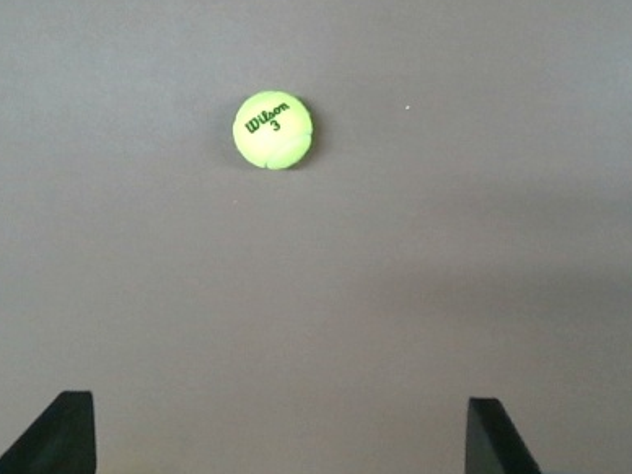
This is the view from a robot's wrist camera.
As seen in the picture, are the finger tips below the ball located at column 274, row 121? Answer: Yes.
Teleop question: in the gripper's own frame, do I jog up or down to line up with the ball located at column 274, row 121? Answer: Up.
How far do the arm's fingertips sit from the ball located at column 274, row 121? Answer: Roughly 38.5 cm.
